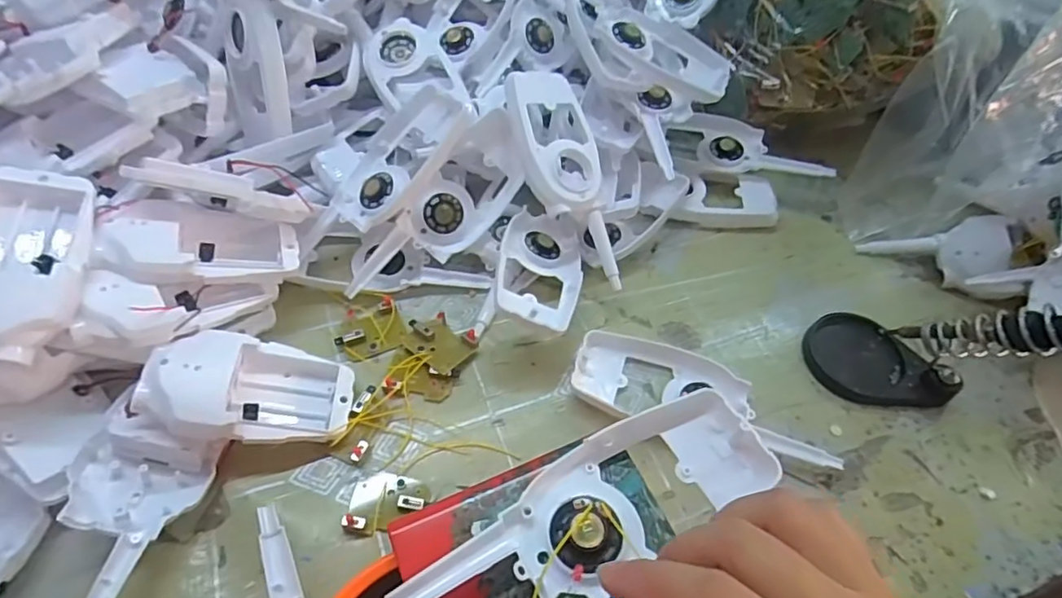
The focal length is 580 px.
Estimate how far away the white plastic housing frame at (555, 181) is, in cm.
40.5
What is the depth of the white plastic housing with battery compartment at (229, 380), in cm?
33.5
